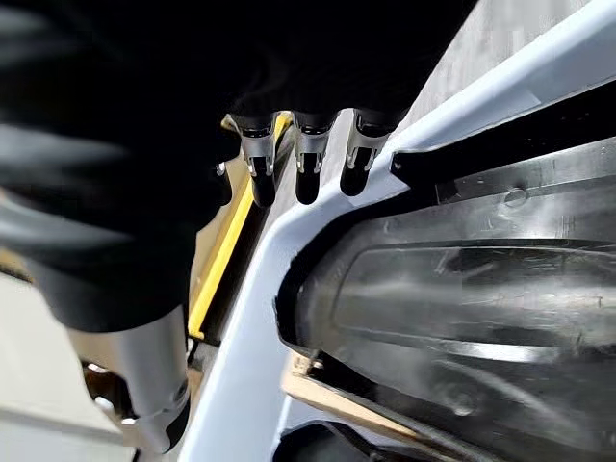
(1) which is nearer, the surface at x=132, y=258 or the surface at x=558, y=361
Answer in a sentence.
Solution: Of the surface at x=132, y=258 and the surface at x=558, y=361, the camera is closer to the surface at x=132, y=258.
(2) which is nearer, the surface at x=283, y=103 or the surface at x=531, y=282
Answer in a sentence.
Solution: Of the surface at x=283, y=103 and the surface at x=531, y=282, the camera is closer to the surface at x=283, y=103.
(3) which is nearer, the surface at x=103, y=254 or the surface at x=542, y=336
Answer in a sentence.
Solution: Of the surface at x=103, y=254 and the surface at x=542, y=336, the camera is closer to the surface at x=103, y=254.
